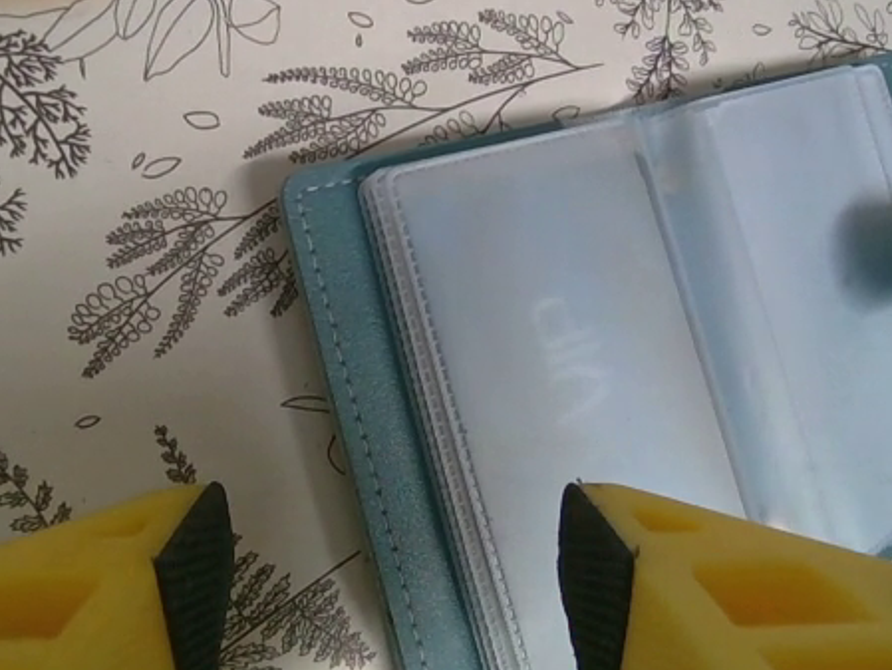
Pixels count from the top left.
the teal card holder near column 449, row 647 depth along approach from the jaw tips = 0.4 inches
offset from gripper axis to the teal card holder near column 449, row 647 = right by 0.3 inches, down by 1.5 inches
